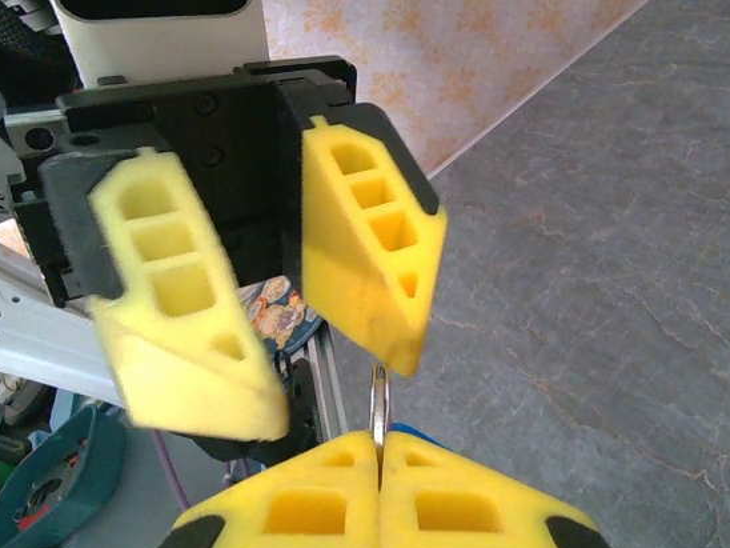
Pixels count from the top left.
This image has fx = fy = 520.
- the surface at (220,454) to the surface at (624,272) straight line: 39.2 cm
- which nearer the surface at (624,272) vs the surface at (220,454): The surface at (624,272)
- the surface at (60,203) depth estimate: 10.2 cm
